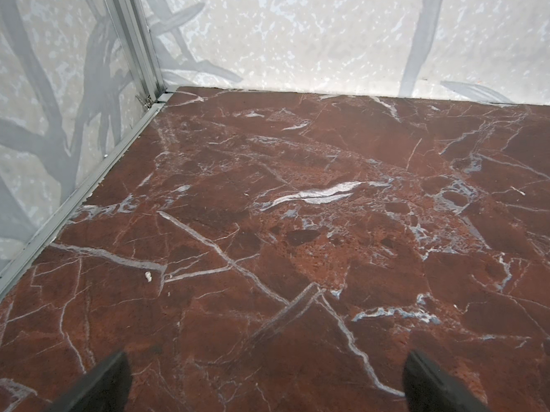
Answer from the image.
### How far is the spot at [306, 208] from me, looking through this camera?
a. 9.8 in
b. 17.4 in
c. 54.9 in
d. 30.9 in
a.

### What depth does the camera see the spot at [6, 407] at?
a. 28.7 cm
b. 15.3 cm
b.

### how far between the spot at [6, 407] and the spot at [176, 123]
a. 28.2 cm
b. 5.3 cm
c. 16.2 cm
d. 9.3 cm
a.

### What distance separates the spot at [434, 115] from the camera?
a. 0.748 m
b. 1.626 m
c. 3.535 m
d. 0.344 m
d.

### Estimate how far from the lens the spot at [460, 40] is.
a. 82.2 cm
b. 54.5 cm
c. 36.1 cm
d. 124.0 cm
c.

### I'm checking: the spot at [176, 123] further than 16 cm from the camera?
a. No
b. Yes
b.

